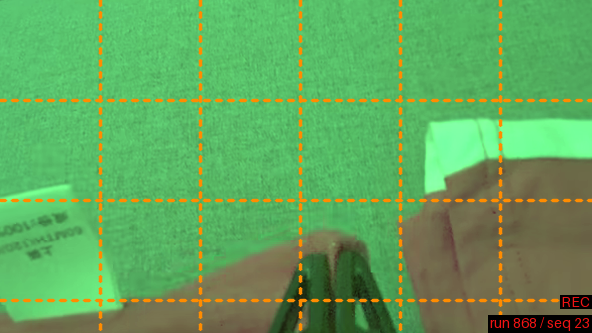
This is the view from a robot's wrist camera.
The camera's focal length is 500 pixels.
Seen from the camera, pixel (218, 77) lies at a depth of 0.236 m.
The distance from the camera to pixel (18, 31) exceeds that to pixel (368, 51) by 0.084 m.
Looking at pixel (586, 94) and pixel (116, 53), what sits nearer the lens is pixel (586, 94).
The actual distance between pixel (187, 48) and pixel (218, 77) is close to 0.029 m.
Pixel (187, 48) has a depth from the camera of 0.252 m.
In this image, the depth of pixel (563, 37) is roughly 0.196 m.
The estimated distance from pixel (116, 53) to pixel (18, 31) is 0.081 m.
